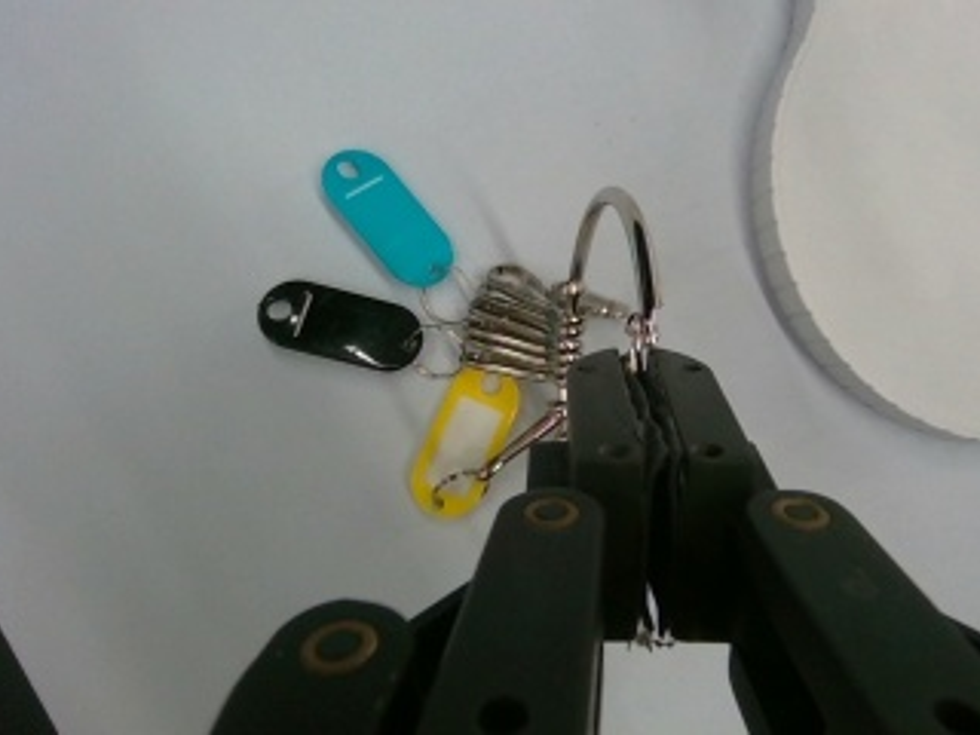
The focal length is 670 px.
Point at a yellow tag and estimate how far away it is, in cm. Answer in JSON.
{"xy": [482, 399], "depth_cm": 20.6}
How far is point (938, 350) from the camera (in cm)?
21.3
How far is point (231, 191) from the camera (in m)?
0.198
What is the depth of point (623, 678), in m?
0.212
